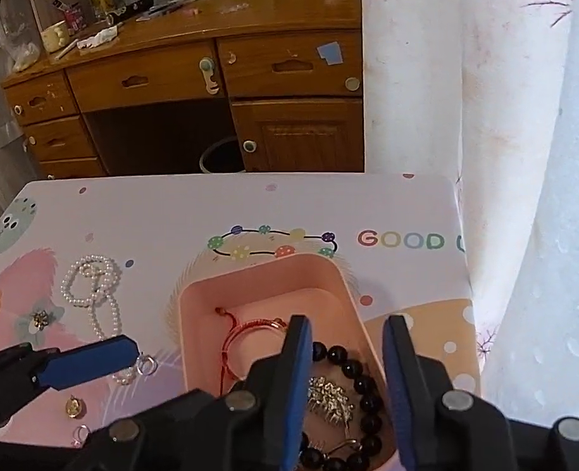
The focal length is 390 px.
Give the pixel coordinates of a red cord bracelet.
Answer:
(243,335)

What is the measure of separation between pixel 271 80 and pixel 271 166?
0.240 meters

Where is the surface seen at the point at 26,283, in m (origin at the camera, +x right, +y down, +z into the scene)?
(-0.331, 0.060, 0.399)

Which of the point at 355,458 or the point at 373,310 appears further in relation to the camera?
the point at 373,310

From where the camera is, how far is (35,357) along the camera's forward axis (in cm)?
16.3

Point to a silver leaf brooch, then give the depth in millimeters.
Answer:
(329, 398), 254 millimeters

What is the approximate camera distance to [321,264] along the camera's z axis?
0.996 ft

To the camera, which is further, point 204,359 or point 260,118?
point 260,118

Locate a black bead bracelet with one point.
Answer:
(367,389)

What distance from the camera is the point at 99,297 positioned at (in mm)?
366

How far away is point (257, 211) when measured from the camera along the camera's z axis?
0.417m

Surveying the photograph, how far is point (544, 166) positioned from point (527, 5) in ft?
0.364

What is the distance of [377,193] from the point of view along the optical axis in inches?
16.01

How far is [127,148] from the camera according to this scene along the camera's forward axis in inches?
47.39

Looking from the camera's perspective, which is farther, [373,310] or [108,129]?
[108,129]

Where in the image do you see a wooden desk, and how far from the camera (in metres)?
(218,69), 0.811 metres

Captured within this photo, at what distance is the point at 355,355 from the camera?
27.9 centimetres

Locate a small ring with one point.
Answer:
(149, 364)

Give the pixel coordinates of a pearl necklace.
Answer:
(95,290)

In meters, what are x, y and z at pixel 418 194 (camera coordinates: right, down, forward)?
(0.137, -0.044, 0.397)

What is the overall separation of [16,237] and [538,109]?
623mm

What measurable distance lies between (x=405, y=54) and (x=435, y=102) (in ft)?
0.220

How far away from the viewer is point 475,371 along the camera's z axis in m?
0.256
